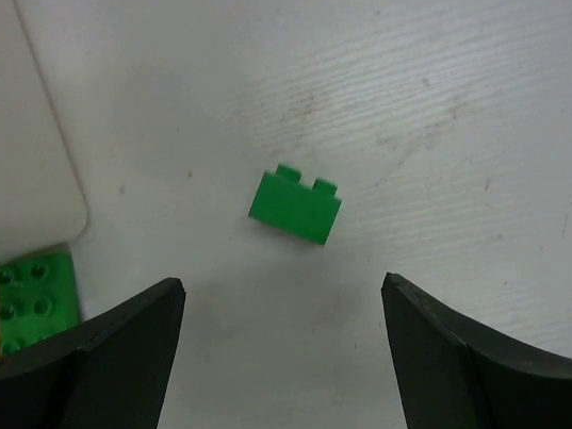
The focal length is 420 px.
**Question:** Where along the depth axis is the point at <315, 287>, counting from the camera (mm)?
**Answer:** 193

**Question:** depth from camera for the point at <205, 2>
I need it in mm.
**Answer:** 190

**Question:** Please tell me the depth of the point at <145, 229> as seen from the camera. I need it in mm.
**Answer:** 198

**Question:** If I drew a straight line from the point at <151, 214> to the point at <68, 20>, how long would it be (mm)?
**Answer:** 95

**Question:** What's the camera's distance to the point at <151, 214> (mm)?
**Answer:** 197

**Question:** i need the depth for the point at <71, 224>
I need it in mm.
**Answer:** 182

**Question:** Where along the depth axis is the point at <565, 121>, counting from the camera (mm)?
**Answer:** 180

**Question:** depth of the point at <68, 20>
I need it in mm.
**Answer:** 195

